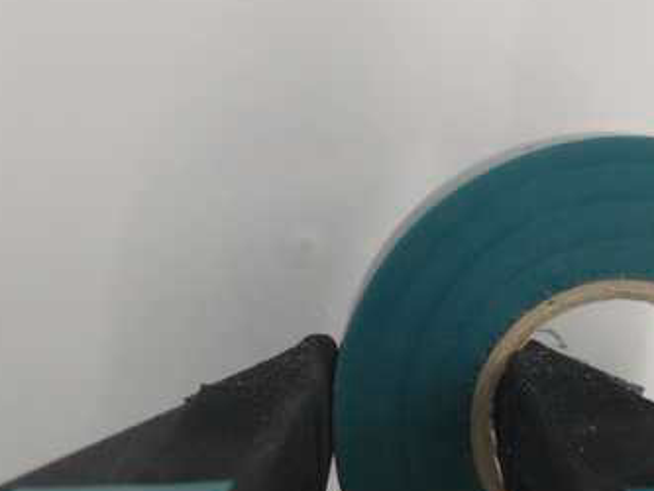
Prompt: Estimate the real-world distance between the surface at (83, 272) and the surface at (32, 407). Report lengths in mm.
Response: About 24 millimetres

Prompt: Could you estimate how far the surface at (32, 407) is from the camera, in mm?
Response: About 209 millimetres

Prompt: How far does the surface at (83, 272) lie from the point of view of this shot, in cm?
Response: About 20.8 centimetres

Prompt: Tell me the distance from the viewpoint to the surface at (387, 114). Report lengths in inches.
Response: About 8.1 inches

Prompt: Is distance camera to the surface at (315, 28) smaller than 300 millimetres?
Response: Yes

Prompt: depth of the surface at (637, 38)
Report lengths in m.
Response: About 0.204 metres

